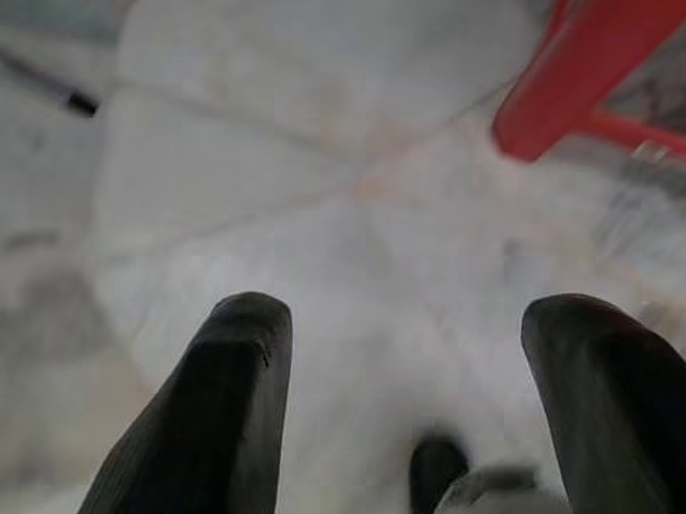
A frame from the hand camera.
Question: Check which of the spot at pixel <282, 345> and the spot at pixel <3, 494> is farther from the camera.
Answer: the spot at pixel <3, 494>

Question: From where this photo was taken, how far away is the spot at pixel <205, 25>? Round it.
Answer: 0.80 metres

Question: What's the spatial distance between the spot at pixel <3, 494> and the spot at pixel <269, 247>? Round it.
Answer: 0.41 metres

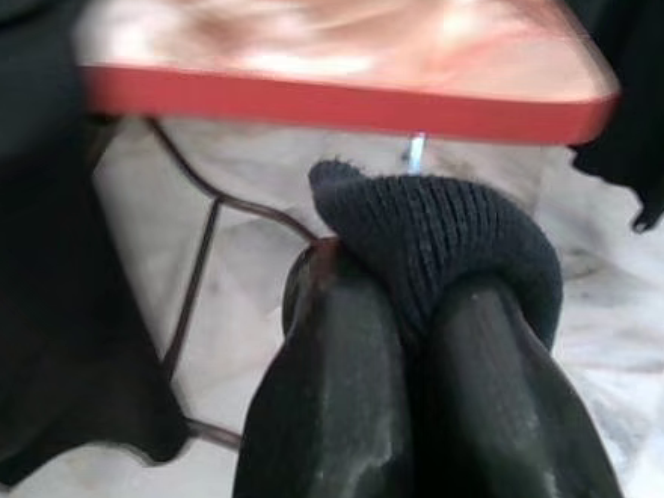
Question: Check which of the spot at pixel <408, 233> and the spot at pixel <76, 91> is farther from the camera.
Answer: the spot at pixel <76, 91>

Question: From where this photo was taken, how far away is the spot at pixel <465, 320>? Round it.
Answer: 0.07 metres

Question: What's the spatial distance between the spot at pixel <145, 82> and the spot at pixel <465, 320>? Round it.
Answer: 0.16 metres

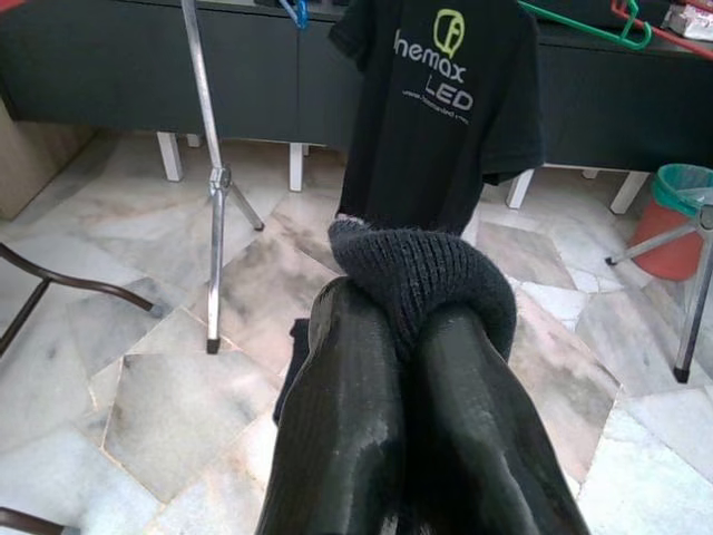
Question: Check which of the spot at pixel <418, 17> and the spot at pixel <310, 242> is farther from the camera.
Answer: the spot at pixel <310, 242>

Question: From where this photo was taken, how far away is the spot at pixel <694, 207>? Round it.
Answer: 1.17 metres

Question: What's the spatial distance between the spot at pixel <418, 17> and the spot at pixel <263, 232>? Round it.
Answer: 0.75 metres

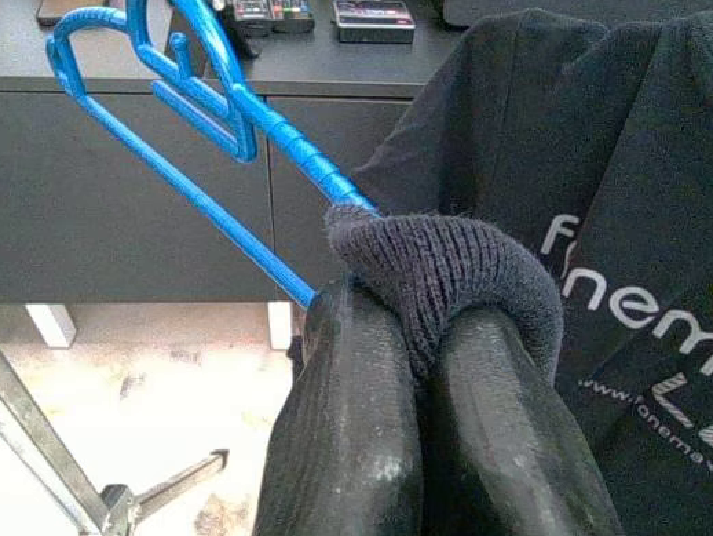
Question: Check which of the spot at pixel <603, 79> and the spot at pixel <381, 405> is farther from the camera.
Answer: the spot at pixel <603, 79>

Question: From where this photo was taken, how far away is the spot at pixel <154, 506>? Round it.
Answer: 0.61 metres

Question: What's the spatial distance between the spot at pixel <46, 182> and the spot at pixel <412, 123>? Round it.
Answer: 0.47 metres

